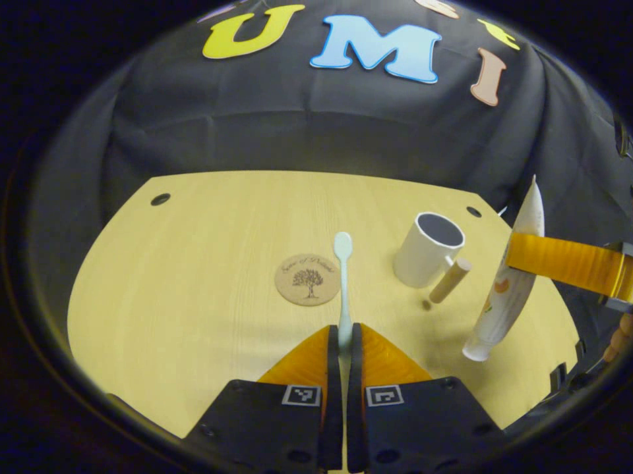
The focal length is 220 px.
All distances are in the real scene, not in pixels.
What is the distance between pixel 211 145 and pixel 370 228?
2.127ft

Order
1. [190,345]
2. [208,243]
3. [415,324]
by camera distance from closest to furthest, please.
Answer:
[190,345] < [415,324] < [208,243]

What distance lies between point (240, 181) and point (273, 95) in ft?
1.135

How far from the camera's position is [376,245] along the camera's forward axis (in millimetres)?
380

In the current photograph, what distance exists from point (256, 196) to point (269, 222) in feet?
0.394

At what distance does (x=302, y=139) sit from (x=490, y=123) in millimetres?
717

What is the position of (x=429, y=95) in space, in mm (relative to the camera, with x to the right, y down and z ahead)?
(361, -569, 489)

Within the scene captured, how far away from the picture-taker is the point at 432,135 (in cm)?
59.9

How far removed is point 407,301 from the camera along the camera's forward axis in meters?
0.284

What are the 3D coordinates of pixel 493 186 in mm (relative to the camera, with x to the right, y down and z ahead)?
(789, -276, 682)

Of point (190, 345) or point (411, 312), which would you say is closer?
point (190, 345)

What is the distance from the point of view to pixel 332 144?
650mm

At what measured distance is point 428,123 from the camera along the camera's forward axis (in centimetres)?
57.0

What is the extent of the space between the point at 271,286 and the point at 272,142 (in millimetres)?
573

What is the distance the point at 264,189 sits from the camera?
51.6 centimetres

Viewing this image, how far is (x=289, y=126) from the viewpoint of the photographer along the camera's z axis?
0.606m

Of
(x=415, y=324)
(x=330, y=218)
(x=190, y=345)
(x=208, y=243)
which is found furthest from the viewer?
(x=330, y=218)

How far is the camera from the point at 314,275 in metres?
0.307

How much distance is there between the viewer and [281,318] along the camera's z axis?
0.251 meters

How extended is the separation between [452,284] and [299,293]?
8.07 inches

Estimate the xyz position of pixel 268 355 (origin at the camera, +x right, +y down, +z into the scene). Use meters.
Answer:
(-0.062, 0.157, 0.208)

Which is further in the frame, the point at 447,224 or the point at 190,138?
the point at 190,138

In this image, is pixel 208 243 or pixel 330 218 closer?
pixel 208 243
